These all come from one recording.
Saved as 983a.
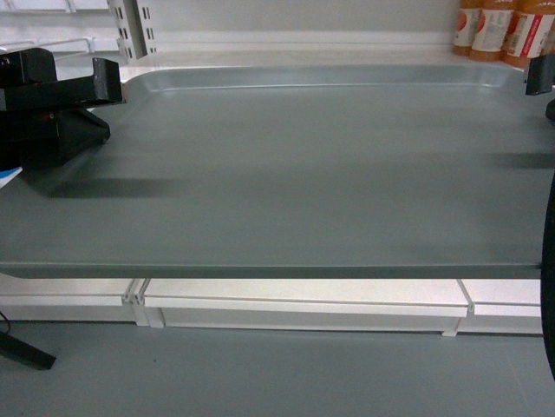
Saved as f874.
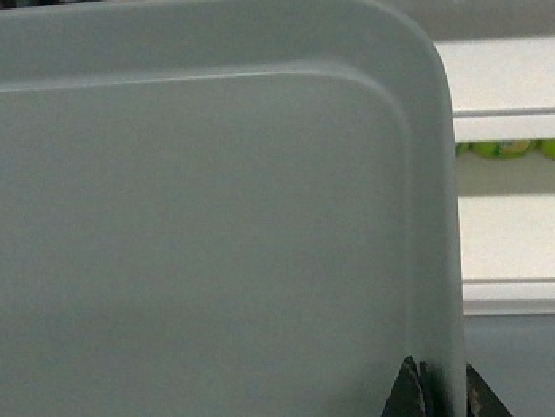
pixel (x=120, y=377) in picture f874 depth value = 11.6 centimetres.
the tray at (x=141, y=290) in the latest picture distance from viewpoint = 12.8 centimetres.
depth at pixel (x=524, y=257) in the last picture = 81.9 centimetres.
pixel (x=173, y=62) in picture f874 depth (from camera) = 15.1 centimetres.
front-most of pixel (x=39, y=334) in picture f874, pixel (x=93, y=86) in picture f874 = Pixel (x=39, y=334) in picture f874.
